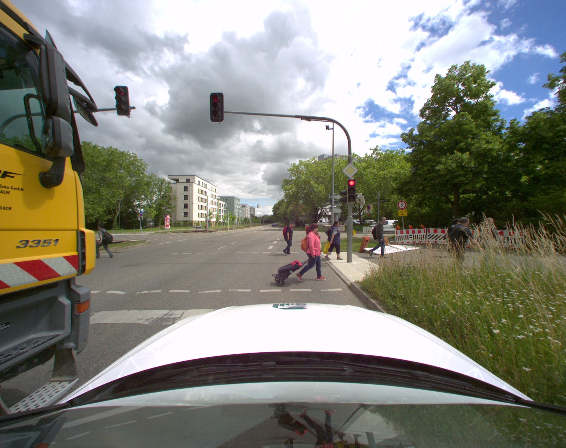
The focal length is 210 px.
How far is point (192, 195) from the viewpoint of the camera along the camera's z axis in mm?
71493

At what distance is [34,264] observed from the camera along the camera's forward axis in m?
1.42

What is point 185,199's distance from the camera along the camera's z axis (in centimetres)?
7179

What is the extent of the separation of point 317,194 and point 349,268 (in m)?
33.9

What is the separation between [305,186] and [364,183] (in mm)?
12934

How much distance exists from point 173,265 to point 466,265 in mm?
8459

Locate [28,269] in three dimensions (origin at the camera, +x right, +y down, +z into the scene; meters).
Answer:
(-1.70, 0.30, 1.39)

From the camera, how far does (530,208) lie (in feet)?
43.0

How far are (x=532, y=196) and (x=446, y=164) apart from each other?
16.3 ft

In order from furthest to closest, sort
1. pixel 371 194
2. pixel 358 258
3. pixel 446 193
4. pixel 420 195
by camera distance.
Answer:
pixel 371 194 → pixel 420 195 → pixel 446 193 → pixel 358 258

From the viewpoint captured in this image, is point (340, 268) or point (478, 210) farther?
point (478, 210)

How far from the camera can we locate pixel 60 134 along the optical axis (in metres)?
1.39

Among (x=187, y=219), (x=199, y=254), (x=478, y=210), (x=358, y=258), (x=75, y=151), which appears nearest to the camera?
(x=75, y=151)

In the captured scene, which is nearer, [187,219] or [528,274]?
[528,274]

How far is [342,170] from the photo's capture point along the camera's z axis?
24.8 ft

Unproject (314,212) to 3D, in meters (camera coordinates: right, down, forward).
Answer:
(6.95, -2.56, 53.47)

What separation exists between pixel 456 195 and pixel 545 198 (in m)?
5.04

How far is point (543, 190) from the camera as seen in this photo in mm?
11234

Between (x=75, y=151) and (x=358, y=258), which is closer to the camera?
(x=75, y=151)

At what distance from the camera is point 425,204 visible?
1930 cm

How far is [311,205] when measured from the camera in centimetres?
4476

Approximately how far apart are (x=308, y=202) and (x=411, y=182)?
32.9 meters

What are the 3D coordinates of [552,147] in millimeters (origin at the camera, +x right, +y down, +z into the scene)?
(15617, -4342, 12472)
